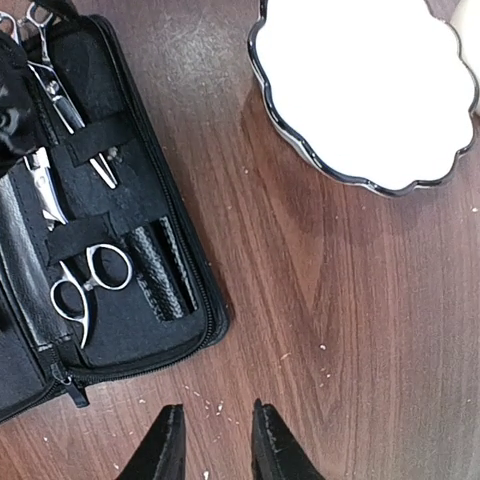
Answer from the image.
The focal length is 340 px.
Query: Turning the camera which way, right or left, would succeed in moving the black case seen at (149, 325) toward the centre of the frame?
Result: left
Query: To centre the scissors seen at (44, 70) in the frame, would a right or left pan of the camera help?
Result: left
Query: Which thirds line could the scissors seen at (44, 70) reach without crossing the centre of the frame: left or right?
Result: left
